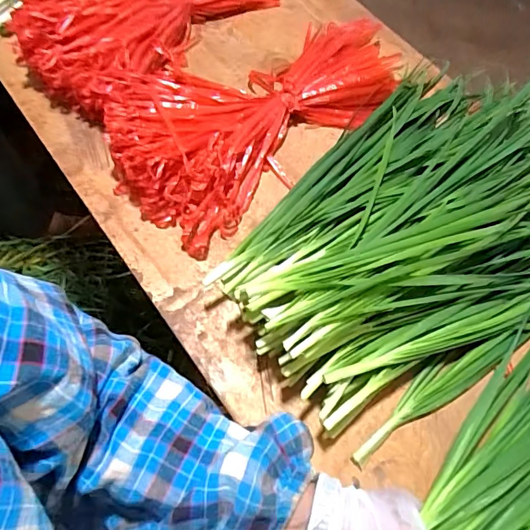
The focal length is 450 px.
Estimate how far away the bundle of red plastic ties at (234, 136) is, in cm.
51.5
